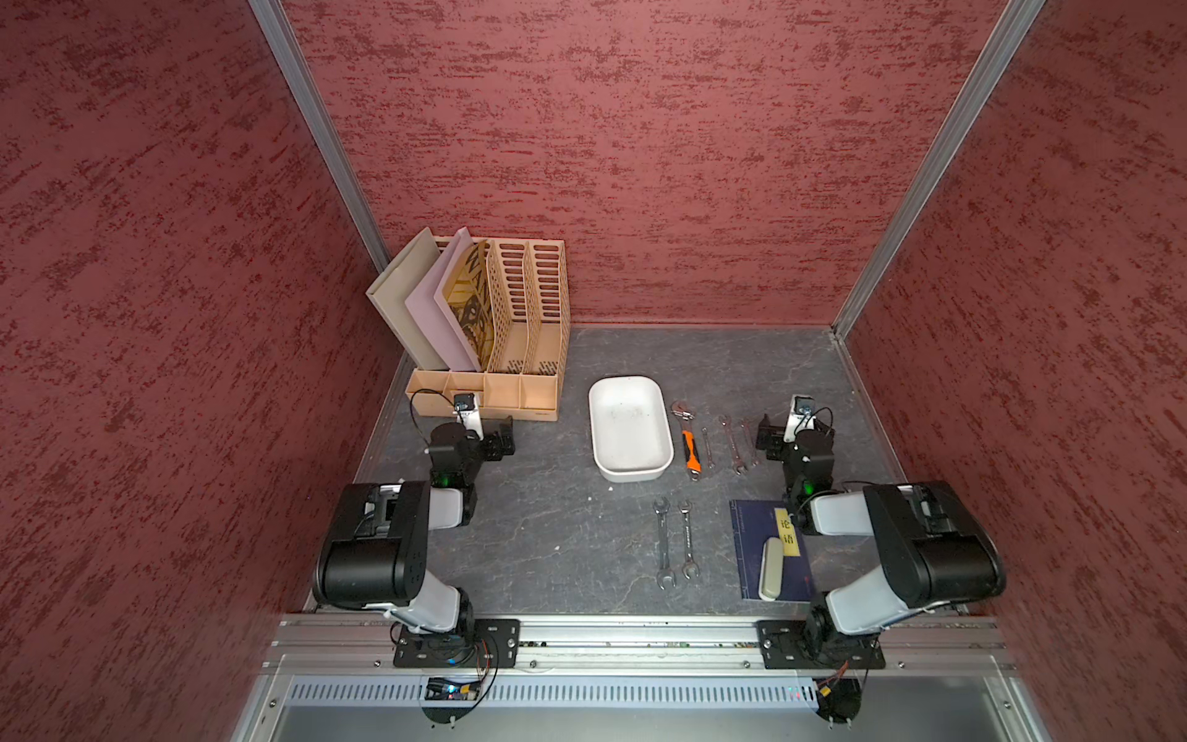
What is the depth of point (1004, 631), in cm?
76.2
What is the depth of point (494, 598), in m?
0.801
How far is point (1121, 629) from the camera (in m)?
0.588
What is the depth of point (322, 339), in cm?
87.3
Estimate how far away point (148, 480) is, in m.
0.546
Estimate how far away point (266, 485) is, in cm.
73.5
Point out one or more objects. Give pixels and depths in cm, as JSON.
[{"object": "small steel wrench", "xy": [724, 423], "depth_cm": 103.8}, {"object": "steel open-end wrench", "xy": [661, 506], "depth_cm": 91.3}, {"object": "aluminium front rail frame", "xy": [584, 679], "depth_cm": 74.0}, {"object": "beige eraser case", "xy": [771, 586], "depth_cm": 77.6}, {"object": "grey-green folder board", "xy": [389, 295], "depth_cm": 89.0}]
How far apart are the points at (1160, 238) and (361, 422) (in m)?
1.358
